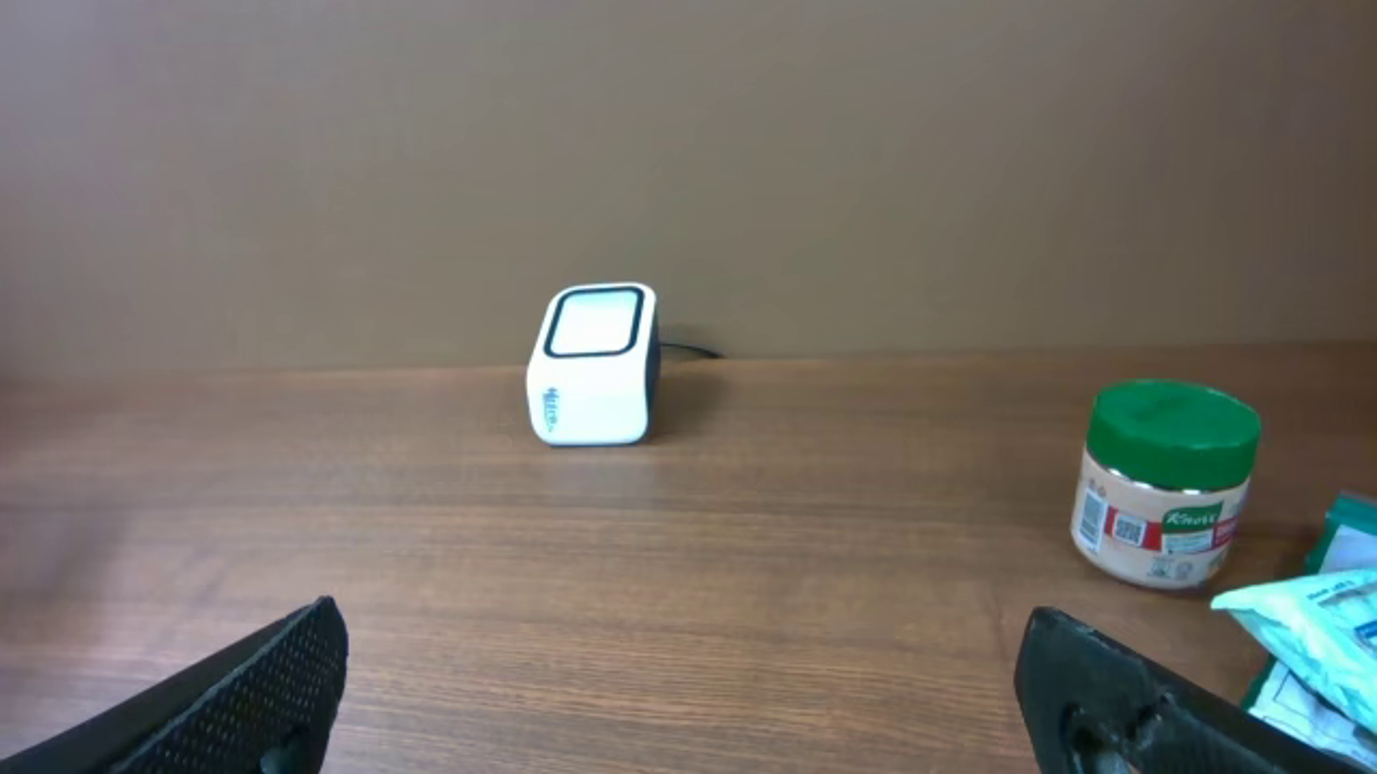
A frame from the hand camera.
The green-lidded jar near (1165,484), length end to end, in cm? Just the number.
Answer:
10.0
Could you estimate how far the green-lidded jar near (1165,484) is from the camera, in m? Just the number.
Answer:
0.307
